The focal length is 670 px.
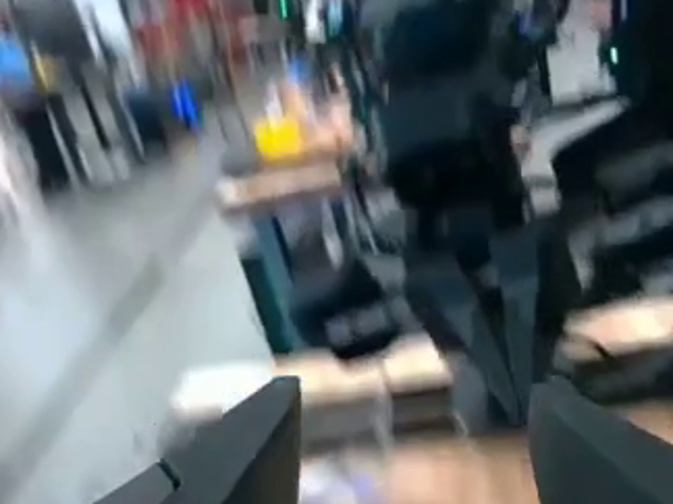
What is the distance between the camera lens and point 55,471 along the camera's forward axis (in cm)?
225.4

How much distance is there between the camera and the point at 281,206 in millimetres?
1643

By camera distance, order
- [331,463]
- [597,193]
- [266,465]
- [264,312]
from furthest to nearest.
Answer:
[264,312] → [331,463] → [597,193] → [266,465]

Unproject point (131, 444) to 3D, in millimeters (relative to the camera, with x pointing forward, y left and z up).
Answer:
(2297, 705, -669)

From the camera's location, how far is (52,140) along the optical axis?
534.9 centimetres

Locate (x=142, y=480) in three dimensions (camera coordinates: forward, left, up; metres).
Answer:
(0.072, 0.021, -0.025)

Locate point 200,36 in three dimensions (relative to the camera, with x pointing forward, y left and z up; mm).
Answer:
(5302, 1030, 1634)

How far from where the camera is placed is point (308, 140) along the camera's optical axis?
198.6 cm

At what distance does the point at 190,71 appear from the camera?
5383 mm

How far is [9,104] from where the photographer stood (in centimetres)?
516.7

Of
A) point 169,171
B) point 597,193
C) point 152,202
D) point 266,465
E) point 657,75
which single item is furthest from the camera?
point 169,171

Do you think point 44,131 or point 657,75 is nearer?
point 657,75

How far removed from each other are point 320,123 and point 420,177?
72.18 inches

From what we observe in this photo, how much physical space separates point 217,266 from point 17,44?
2.757 metres

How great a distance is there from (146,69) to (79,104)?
57.9 cm

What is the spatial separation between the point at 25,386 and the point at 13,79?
3093 mm

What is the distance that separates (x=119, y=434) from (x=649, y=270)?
7.709ft

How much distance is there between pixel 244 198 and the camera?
5.458ft

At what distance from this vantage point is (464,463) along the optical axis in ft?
2.018

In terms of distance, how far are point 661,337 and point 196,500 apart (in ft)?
2.433

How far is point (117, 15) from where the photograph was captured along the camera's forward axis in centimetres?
517.9

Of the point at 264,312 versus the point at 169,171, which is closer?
the point at 264,312
